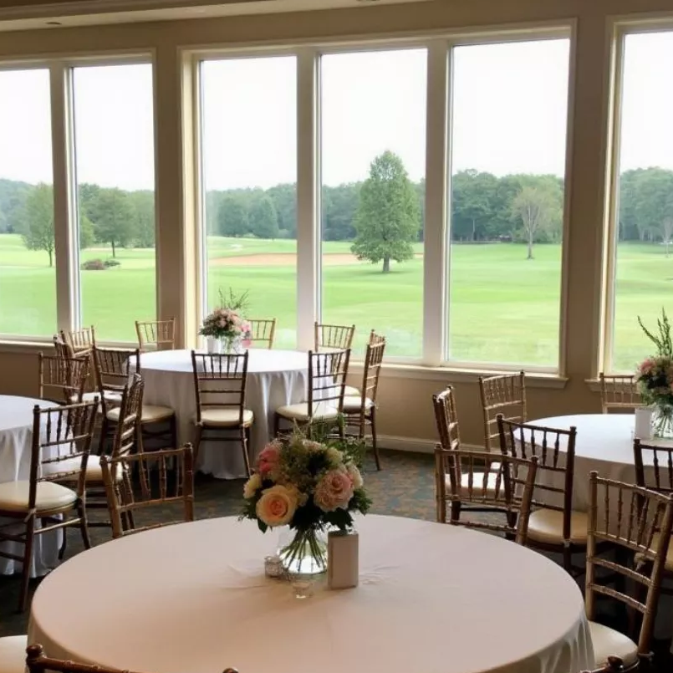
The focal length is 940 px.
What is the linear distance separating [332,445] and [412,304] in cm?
528

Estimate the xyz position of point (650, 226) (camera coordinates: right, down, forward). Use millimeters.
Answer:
(2351, -821, 7028)

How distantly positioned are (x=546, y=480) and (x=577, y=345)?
2798mm

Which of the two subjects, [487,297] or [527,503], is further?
[487,297]

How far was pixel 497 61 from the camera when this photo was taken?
24.3 ft

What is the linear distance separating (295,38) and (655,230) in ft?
10.9

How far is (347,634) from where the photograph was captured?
2393 mm

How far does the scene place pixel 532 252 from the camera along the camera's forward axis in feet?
24.5

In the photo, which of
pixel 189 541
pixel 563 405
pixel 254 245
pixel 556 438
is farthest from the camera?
pixel 254 245

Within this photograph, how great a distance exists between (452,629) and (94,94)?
7.58 metres

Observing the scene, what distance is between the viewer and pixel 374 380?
732 centimetres

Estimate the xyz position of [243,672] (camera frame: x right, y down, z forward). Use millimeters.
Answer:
(-215, 779, 2186)

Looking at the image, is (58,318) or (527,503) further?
(58,318)

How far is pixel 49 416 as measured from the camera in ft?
15.6

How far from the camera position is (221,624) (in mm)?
2455

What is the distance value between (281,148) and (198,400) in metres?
2.71

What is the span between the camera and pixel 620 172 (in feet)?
23.1

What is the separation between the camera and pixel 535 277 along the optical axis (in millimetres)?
7452

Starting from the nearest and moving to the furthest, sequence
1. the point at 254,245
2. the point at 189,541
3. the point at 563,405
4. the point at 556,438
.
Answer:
the point at 189,541
the point at 556,438
the point at 563,405
the point at 254,245

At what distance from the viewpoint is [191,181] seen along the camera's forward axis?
28.0 feet

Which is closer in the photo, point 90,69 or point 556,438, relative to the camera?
point 556,438

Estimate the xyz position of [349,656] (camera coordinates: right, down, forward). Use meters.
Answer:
(0.03, 0.77, 2.26)

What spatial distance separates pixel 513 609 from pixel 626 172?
5167 millimetres
